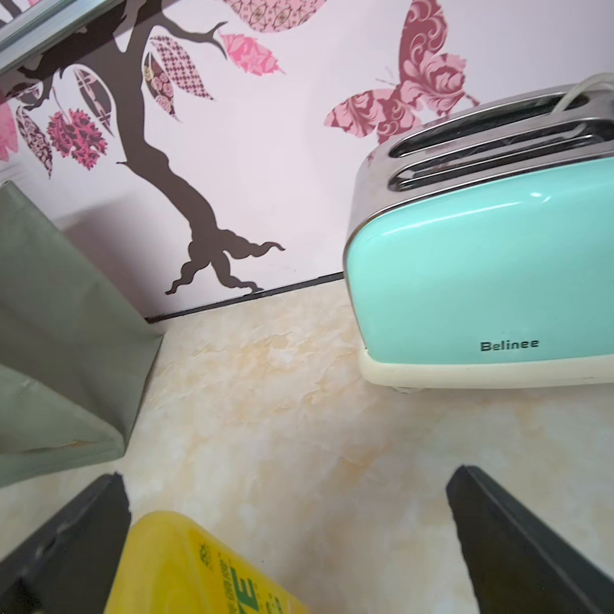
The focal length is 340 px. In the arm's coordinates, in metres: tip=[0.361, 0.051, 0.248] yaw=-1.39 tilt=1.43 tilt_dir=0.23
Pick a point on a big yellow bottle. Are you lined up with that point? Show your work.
Big yellow bottle: pixel (180, 572)
Where the gripper would land, going straight down: below the image
Offset right in the image ≈ -0.064 m
Offset up in the image ≈ 0.005 m
Image right, in the arm's axes = (cos(yaw), sin(yaw)) = (cos(-1.39), sin(-1.39)) = (0.180, -0.984)
Image up, in the arm's axes = (-sin(yaw), cos(yaw)) = (0.984, 0.180)
Move = offset right * image right + offset up * image up = -0.064 * (0.180, -0.984) + 0.005 * (0.984, 0.180) = (-0.007, 0.064) m
Goal = tip + move = (0.361, 0.051) + (-0.007, 0.064) = (0.354, 0.115) m
Length of the move = sqrt((-0.007)^2 + 0.064^2) = 0.064 m
Lined up (within 0.02 m)? 0.064 >= 0.02, so no
